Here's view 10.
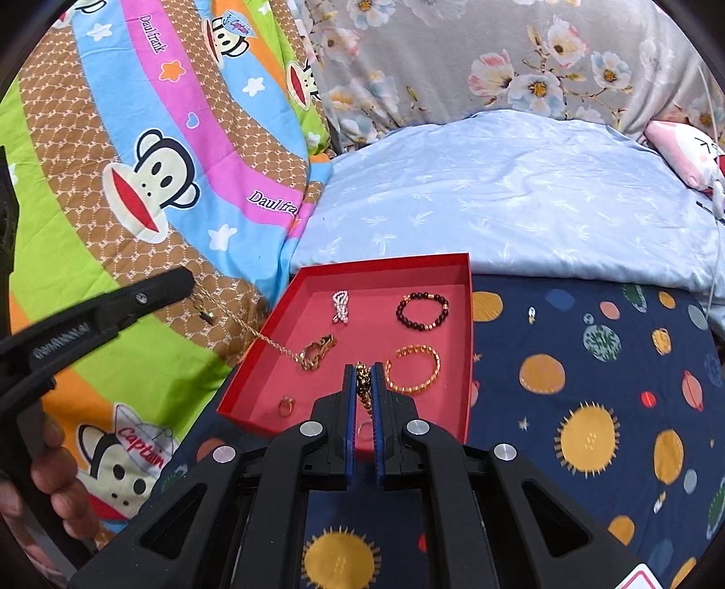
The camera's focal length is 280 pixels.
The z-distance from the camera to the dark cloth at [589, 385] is 8 in.
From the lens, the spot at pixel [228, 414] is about 10 in away.
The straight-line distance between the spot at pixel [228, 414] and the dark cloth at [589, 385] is 15 in.
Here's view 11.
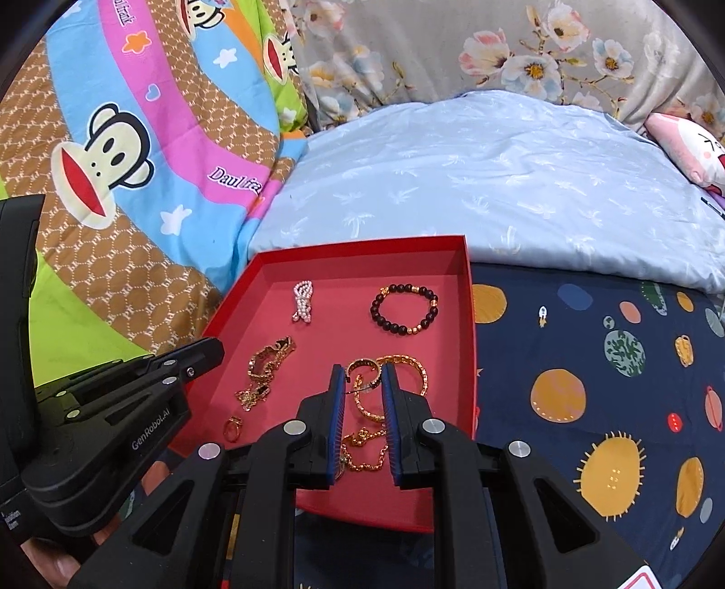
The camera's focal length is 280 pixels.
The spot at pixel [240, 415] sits 9 in from the camera.
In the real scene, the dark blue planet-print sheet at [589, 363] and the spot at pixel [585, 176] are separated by 14 in, point to point.
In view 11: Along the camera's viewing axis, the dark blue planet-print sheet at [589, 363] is 7 in out.
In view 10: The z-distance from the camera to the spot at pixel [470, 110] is 31 in.
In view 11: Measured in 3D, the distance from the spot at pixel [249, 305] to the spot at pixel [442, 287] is 8 in.
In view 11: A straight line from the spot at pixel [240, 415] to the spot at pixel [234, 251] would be 9 in long.
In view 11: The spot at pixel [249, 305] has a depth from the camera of 12 in.
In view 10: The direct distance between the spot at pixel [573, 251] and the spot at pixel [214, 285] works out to 21 in.
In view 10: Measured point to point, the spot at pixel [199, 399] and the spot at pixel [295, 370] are 6 in apart.
